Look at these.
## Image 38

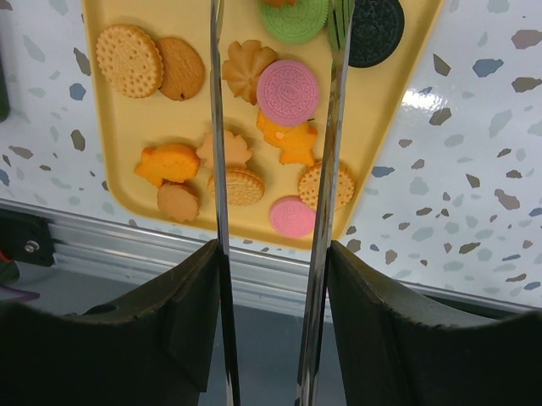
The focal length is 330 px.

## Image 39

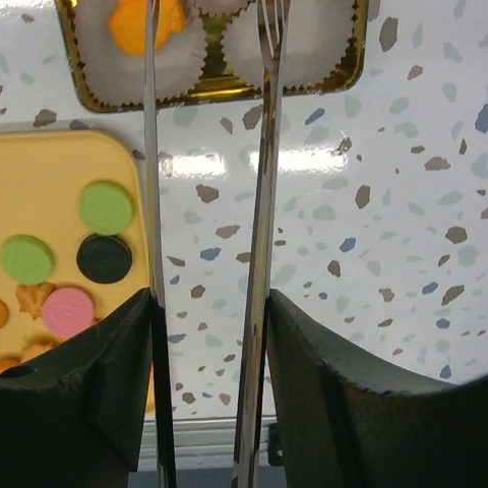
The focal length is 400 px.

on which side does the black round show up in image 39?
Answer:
left
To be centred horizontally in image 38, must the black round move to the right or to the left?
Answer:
left
